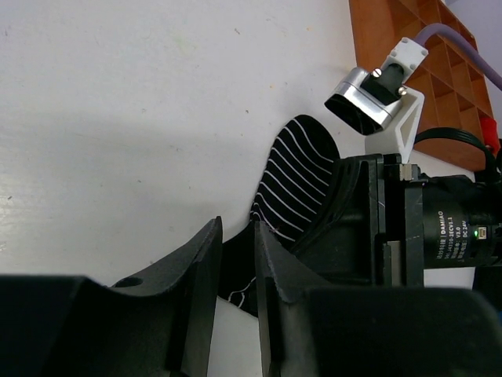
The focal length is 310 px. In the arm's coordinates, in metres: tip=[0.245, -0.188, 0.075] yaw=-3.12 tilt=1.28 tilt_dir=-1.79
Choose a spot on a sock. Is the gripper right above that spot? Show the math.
Sock: at (298, 177)
Spot straight below the gripper: (179, 241)
Error right in the picture ≈ 0.101 m
Error up in the picture ≈ 0.066 m
Picture right, in the arm's axes = (cos(yaw), sin(yaw)) = (cos(-3.12), sin(-3.12)) = (-1.000, -0.022)
Picture up, in the arm's axes = (-sin(yaw), cos(yaw)) = (0.022, -1.000)
Move = error right × picture right + error up × picture up = 0.101 × (-1.000, -0.022) + 0.066 × (0.022, -1.000) = (-0.100, -0.068) m
New position = tip + move = (0.245, -0.188) + (-0.100, -0.068) = (0.145, -0.256) m
Length of the move = √((-0.100)² + (-0.068)²) = 0.121 m
Lined up (within 0.02 m)? 0.121 ≥ 0.02, so no
